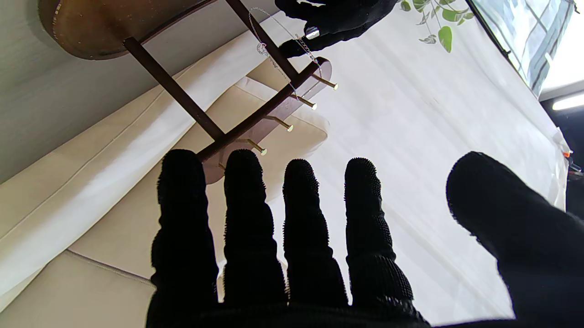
Okay, the point at (101,217) versus the point at (329,103): which one's closer to the camera?
the point at (101,217)
Which is farther away in this picture, the point at (278,42) or the point at (246,21)?
the point at (278,42)
Tell me how far into the scene the point at (498,150) sits, measured from the camera. Report lengths in millimeters. No need to be exact.
approx. 769 mm
Work out whether the point at (496,83) or the point at (518,37) is the more distant one.
the point at (518,37)
How far is the point at (498,150) from the point at (329,103) in millimeters? No need to be exact.
approx. 594 mm
Distance between the point at (101,217) and the point at (278,42) please
Report lengths in millimeters. No need to be exact.
approx. 482 mm
